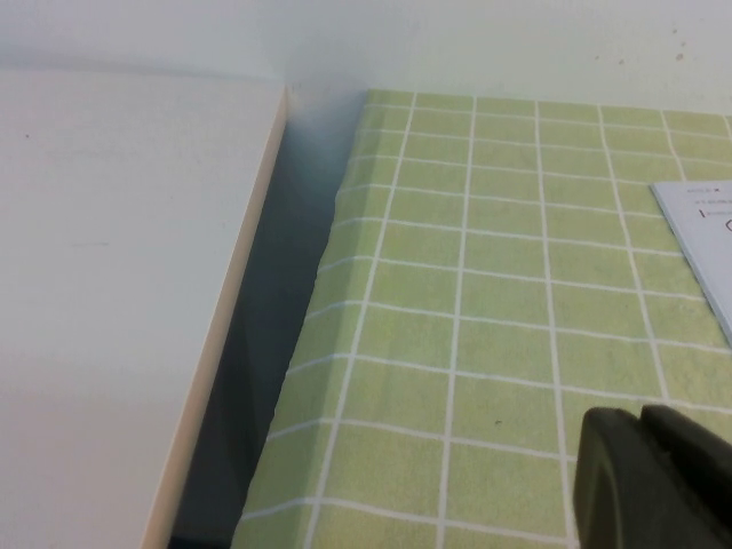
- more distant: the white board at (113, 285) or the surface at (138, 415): white board at (113, 285)
